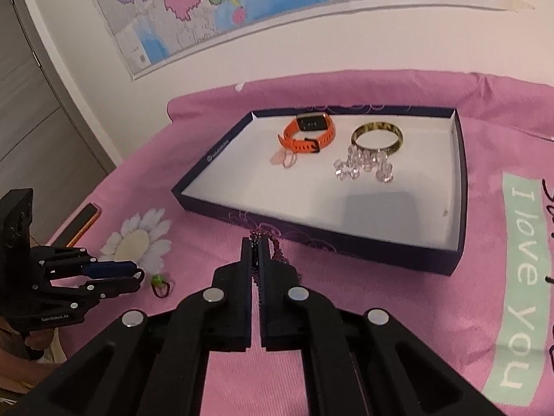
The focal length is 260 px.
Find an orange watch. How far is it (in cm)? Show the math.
Position in the image: (312, 121)
Edge pixels: (279, 135), (335, 131)
Size in pixels = √((335 - 279)² + (135 - 131)²) = 56 px
True size ≈ 7.2 cm
Distance from the camera = focal length × true size / size in pixels = 260 × 7.2 / 56 = 33.4 cm
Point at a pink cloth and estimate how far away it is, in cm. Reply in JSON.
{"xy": [254, 393], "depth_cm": 12.7}
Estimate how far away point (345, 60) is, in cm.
34.8
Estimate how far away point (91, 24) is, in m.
0.66
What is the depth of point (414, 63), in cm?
28.3
